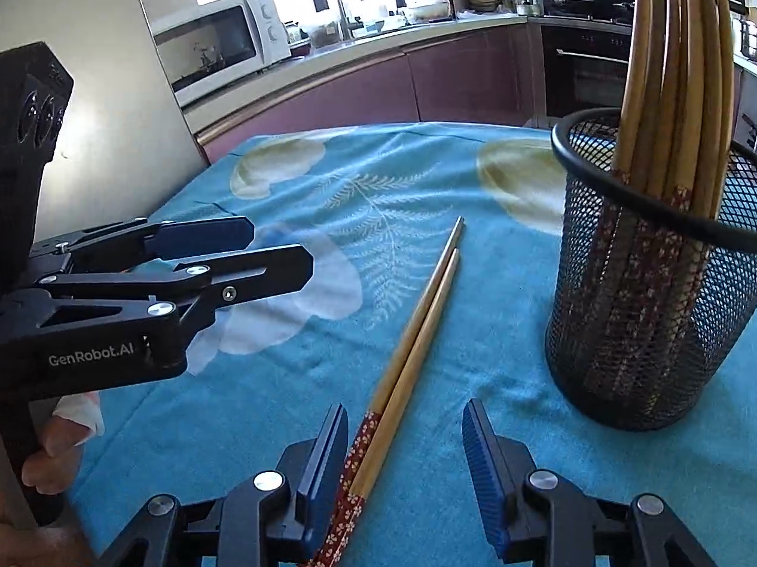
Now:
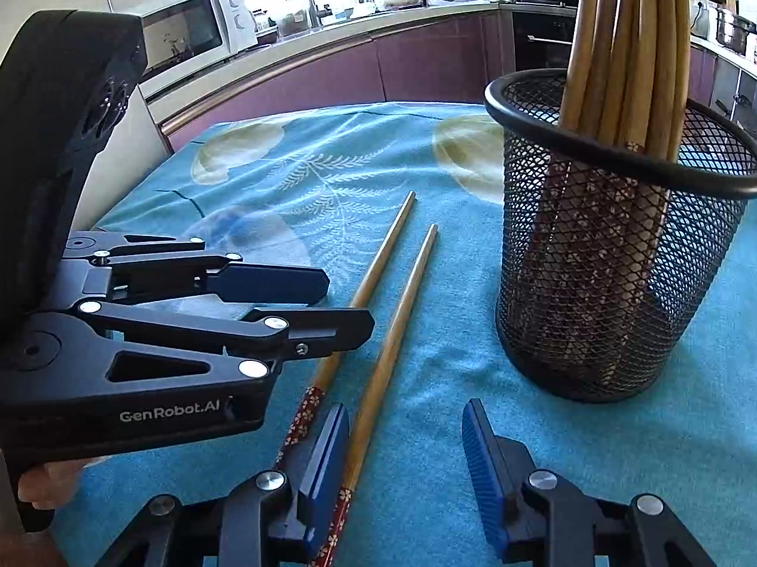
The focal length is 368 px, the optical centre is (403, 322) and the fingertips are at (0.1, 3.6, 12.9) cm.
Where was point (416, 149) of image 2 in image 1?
[461, 172]
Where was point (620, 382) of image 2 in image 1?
[661, 412]
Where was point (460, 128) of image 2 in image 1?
[503, 152]
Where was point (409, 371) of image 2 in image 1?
[463, 398]
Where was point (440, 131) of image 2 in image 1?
[484, 154]
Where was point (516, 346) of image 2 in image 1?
[566, 376]
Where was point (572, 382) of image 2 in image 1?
[617, 412]
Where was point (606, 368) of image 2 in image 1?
[649, 399]
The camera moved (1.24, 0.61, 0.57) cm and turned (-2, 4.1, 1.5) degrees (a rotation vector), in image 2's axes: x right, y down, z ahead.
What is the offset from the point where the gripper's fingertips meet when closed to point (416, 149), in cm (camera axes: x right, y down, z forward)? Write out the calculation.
Match in image 1: (461, 172)
Lens distortion: too large to triangulate
Depth by eye ≈ 25.8 cm
Right of the camera ≈ 1.0 cm
Down from the camera ≈ -13.2 cm
From the fingertips = (right, down, depth) - fingertips = (1.0, -13.2, 25.8) - (0.1, 3.6, 12.9) = (0.9, -16.8, 12.9) cm
Would the fingertips close on that exact spot? no
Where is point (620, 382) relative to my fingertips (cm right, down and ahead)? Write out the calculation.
Match in image 1: (661, 412)
Lens distortion: too large to triangulate
Depth by eye ≈ 11.4 cm
Right of the camera ≈ 7.8 cm
Down from the camera ≈ 2.1 cm
From the fingertips = (right, down, depth) - fingertips = (7.8, 2.1, 11.4) - (0.1, 3.6, 12.9) = (7.7, -1.5, -1.5) cm
Would the fingertips close on that exact spot? no
